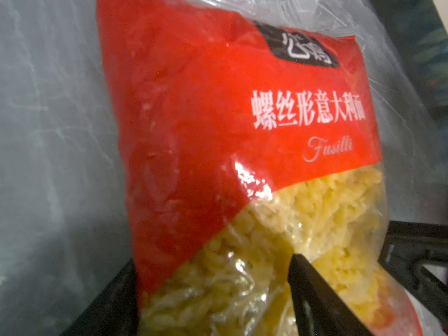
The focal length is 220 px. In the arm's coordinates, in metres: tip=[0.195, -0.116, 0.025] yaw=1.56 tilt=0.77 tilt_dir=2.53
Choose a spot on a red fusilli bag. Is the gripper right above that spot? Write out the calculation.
Red fusilli bag: pixel (224, 108)
Where the gripper would land: (218, 269)
Offset right in the image: about -0.011 m, after correcting for the viewing angle (in raw pixels, the point is right of the landing spot)
Offset up in the image: about 0.059 m
Image right, in the arm's axes = (cos(yaw), sin(yaw)) = (cos(1.56), sin(1.56)) = (0.011, 1.000)
Image up, in the arm's axes = (-sin(yaw), cos(yaw)) = (-1.000, 0.011)
Move = offset right * image right + offset up * image up = -0.011 * (0.011, 1.000) + 0.059 * (-1.000, 0.011) = (-0.059, -0.010) m
New position = tip + move = (0.195, -0.116) + (-0.059, -0.010) = (0.136, -0.126) m
Distance to move = sqrt((-0.059)^2 + (-0.010)^2) = 0.060 m
Lined up (within 0.02 m)? 0.060 >= 0.02, so no
